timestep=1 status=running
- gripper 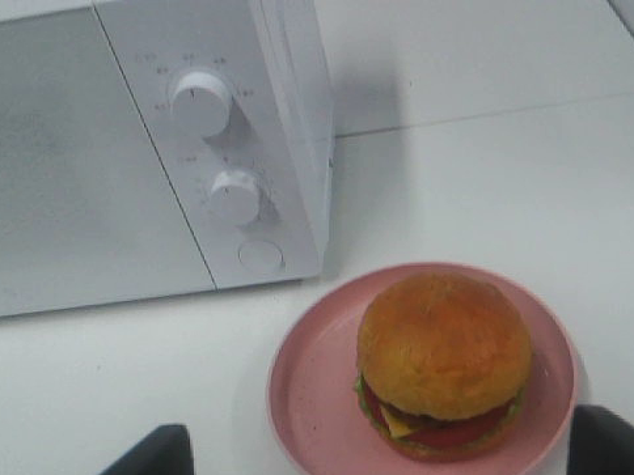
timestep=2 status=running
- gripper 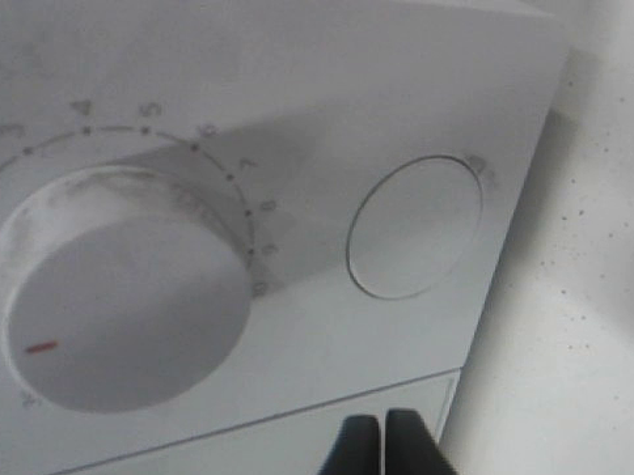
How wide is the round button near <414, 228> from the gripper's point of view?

0.034 meters.

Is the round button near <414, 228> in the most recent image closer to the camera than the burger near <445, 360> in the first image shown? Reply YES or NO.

YES.

